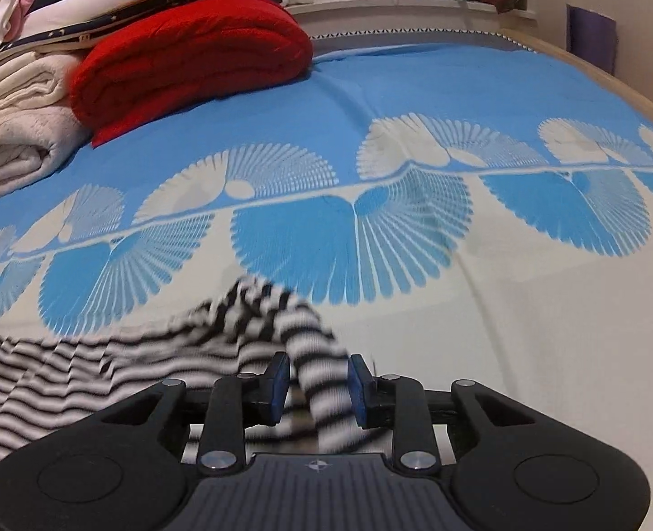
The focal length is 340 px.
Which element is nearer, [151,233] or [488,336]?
[488,336]

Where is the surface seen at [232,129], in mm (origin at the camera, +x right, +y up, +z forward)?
(-164, 241, 549)

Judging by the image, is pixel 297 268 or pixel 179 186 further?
pixel 179 186

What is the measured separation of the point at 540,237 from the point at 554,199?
83 millimetres

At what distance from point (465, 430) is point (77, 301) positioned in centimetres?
41.0

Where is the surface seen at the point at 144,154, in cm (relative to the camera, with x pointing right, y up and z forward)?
(-34.2, 21.3, 55.0)

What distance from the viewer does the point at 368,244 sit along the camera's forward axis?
1.030 feet

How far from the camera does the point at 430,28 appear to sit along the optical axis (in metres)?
0.98

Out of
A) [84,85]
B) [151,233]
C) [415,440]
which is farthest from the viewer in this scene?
[84,85]

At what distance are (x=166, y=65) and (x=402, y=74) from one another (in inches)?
20.04

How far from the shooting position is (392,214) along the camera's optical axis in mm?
339

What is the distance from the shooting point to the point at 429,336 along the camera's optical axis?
0.789ft

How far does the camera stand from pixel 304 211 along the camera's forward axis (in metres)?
0.36

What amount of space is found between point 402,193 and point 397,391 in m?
0.30

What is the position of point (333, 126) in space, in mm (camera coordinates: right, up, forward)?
(11, 216, 497)

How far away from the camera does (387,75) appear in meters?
0.64

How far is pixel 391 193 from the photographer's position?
362 millimetres

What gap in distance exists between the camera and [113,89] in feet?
1.90

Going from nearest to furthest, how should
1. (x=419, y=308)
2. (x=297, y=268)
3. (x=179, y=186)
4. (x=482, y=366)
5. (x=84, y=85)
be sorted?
(x=482, y=366), (x=419, y=308), (x=297, y=268), (x=179, y=186), (x=84, y=85)

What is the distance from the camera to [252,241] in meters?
0.34

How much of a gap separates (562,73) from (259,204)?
899mm

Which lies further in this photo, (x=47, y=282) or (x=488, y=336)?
(x=47, y=282)

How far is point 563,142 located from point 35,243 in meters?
0.89
